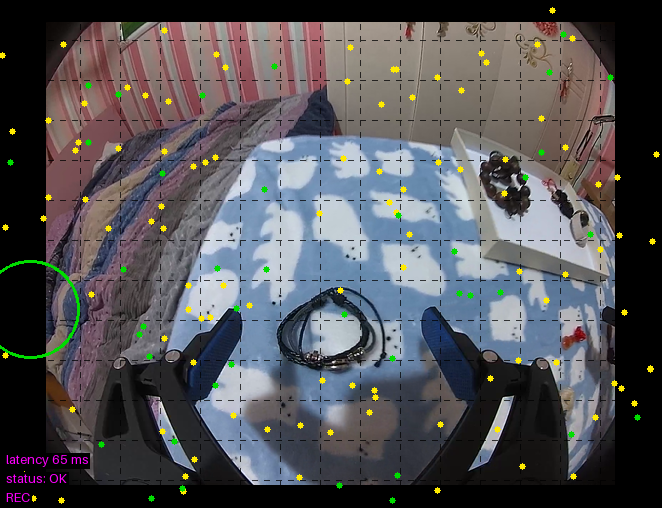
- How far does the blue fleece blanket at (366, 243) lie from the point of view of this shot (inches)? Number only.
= 8.2
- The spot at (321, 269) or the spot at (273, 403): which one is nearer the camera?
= spot at (273, 403)
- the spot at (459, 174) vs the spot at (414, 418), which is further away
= spot at (459, 174)
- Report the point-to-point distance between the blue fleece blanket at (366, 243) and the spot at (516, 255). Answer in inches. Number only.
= 6.8
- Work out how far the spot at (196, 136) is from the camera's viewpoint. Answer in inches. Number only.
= 34.1
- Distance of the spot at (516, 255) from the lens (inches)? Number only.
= 7.0
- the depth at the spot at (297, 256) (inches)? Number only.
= 8.0
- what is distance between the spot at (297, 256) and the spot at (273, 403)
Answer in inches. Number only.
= 5.2
